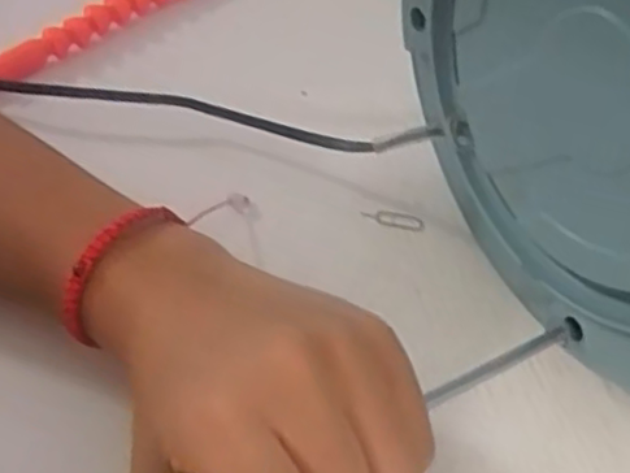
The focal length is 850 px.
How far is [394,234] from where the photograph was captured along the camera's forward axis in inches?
15.65

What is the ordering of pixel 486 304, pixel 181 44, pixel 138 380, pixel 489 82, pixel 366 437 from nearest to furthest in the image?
pixel 366 437 → pixel 138 380 → pixel 489 82 → pixel 486 304 → pixel 181 44

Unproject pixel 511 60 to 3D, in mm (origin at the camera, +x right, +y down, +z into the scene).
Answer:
(71, -64, 306)

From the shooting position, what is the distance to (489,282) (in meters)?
0.381

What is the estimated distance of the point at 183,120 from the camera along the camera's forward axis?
421 mm

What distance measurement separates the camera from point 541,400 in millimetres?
347

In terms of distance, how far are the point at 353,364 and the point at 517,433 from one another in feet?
0.375

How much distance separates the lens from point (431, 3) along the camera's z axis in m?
0.335

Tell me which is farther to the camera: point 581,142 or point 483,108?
point 483,108

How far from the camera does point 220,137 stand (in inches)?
16.52

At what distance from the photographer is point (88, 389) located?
34.8 cm

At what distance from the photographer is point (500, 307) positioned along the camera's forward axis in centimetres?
37.4

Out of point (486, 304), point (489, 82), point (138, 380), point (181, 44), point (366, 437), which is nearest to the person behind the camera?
point (366, 437)

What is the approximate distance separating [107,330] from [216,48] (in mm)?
206

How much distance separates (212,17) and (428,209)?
0.172m

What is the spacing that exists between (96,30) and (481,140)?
0.756 ft

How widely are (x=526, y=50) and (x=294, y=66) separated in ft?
0.607

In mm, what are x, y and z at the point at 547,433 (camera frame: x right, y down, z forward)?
(93, 79, 340)

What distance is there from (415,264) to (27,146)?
176 millimetres

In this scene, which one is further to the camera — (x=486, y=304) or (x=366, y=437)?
(x=486, y=304)

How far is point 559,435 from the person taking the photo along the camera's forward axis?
34.0cm

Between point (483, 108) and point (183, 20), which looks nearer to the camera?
point (483, 108)

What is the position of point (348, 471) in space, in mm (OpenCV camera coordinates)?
(10, 67, 243)
